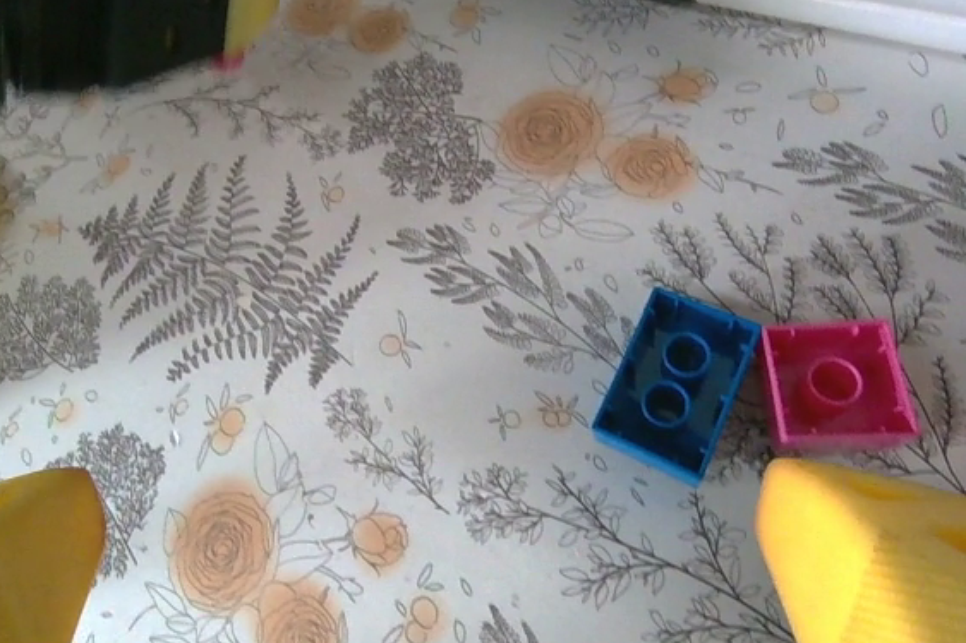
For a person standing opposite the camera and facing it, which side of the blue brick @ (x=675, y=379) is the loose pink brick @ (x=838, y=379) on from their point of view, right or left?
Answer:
Left.
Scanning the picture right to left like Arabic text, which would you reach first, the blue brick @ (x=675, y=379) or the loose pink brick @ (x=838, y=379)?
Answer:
The loose pink brick.
